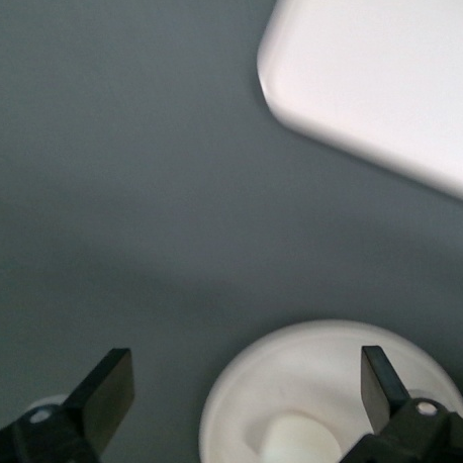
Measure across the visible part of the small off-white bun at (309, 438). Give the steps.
Physical span ≈ 5.5 cm
Opposite edges: (264, 438), (335, 438)
Span in pixels = 335 − 264 = 71 px
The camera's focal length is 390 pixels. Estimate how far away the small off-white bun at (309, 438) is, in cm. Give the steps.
Depth = focal length × physical span / span in pixels = 390 × 5.5 / 71 = 30.2 cm
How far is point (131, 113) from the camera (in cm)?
30.0
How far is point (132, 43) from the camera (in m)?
0.294
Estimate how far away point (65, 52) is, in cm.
29.9
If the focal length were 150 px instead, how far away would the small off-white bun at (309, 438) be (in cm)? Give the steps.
Depth = focal length × physical span / span in pixels = 150 × 5.5 / 71 = 11.6 cm
